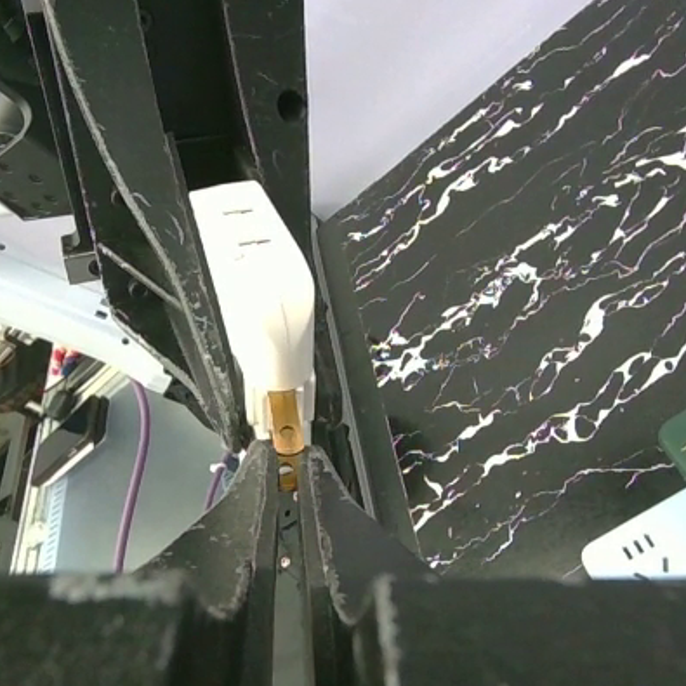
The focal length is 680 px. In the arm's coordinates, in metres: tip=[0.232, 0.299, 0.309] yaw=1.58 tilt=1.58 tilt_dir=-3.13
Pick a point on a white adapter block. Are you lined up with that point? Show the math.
White adapter block: pixel (674, 540)
Going straight down, the gripper lands at: (288, 453)
Gap right in the picture ≈ 0.017 m
Gap up in the picture ≈ 0.069 m (as if seen from straight overhead; perspective puts the point's pixel below the landing spot)
Picture right, in the arm's axes = (cos(yaw), sin(yaw)) = (cos(1.58), sin(1.58)) = (-0.009, 1.000)
Picture up, in the arm's axes = (-sin(yaw), cos(yaw)) = (-1.000, -0.009)
Move = gap right × picture right + gap up × picture up = 0.017 × (-0.009, 1.000) + 0.069 × (-1.000, -0.009) = (-0.069, 0.016) m
New position = tip + move = (0.232, 0.299) + (-0.069, 0.016) = (0.163, 0.315) m
Length of the move = √((-0.069)² + 0.016²) = 0.071 m
Lined up (within 0.02 m)? 0.071 ≥ 0.02, so no
